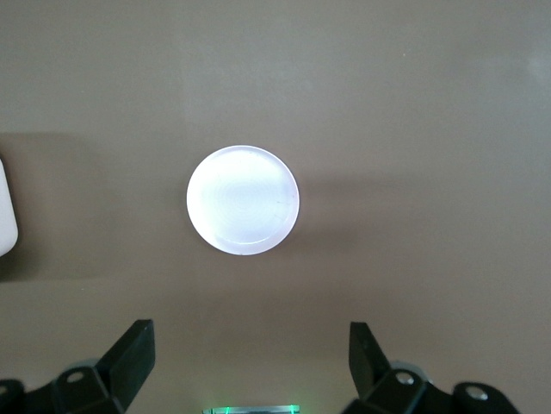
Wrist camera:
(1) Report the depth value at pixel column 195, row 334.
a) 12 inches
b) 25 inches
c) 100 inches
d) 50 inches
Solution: b)
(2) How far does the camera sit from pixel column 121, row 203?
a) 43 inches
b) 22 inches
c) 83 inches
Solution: b)
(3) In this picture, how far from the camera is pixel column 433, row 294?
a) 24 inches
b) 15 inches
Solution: a)
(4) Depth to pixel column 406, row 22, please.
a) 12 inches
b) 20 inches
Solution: b)
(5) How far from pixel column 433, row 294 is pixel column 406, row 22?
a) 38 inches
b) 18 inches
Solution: b)
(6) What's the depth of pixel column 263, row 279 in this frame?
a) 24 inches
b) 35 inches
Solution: a)
